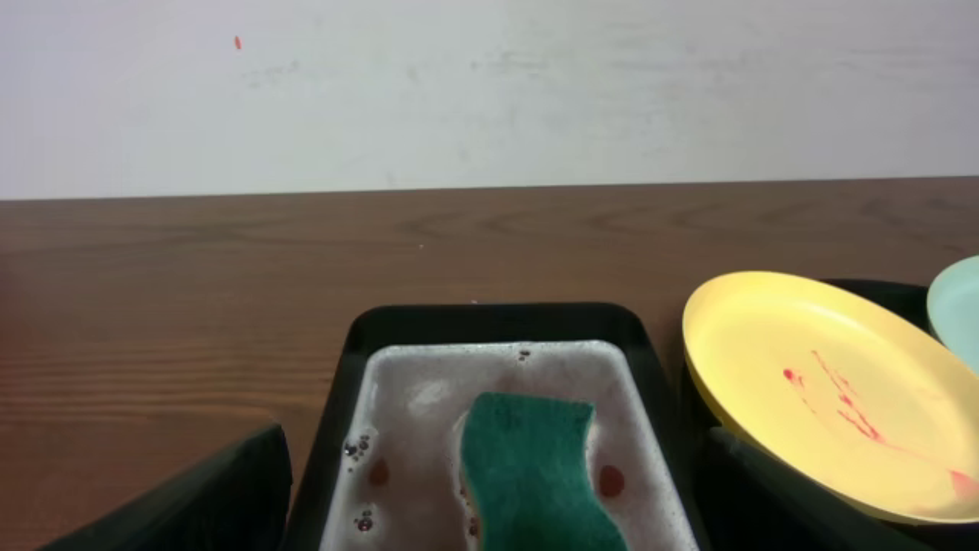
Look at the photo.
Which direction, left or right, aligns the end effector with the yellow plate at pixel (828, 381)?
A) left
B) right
B) right
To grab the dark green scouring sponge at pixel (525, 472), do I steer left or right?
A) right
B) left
A) right
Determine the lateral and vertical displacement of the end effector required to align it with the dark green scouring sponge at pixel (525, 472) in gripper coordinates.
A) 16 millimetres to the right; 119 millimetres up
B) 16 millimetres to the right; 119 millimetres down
B) 16 millimetres to the right; 119 millimetres down
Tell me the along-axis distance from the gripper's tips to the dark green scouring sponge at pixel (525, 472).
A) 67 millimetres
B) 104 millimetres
B) 104 millimetres
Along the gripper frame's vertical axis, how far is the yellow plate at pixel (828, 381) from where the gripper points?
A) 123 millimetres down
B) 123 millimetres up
A) 123 millimetres down
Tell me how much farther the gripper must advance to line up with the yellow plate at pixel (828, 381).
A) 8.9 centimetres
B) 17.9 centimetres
B) 17.9 centimetres
